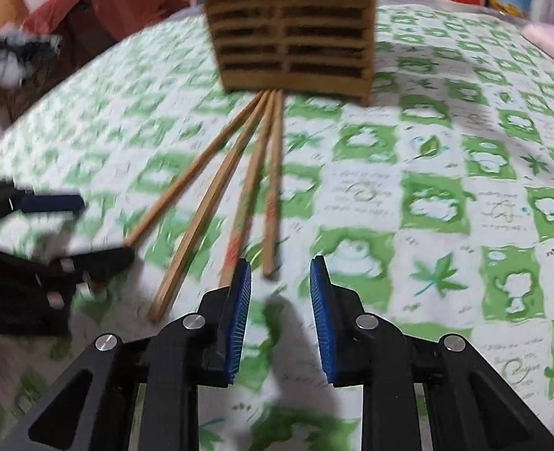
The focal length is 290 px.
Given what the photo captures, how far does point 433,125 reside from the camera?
7.46 inches

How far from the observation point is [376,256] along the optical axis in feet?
0.465

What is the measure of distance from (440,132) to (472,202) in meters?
0.067

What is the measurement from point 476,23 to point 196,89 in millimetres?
490

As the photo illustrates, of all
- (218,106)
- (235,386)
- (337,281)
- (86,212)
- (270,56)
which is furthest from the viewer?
(218,106)

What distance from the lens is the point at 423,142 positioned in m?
0.181

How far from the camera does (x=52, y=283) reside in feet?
0.341

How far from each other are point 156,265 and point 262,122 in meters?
0.135

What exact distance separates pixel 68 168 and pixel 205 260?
0.198 meters

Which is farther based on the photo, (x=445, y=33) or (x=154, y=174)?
(x=445, y=33)

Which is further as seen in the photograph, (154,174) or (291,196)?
(154,174)

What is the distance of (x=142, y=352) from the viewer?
0.067m

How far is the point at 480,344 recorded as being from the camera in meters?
0.104

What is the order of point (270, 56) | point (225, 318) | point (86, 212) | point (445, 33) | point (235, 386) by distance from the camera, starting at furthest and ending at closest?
point (445, 33), point (270, 56), point (86, 212), point (235, 386), point (225, 318)

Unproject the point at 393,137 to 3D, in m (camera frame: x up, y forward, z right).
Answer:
(0.062, 0.189, 0.084)

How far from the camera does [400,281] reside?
132 mm

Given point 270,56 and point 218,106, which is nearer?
point 270,56

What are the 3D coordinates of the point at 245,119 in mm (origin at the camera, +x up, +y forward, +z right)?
(87, 229, -27)

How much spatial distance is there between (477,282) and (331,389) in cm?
8.9

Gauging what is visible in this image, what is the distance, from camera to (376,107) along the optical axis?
0.698ft

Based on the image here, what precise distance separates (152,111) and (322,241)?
0.739 feet

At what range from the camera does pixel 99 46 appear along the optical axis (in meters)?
1.647

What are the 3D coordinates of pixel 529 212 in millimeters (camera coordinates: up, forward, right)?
(3, 133, 161)
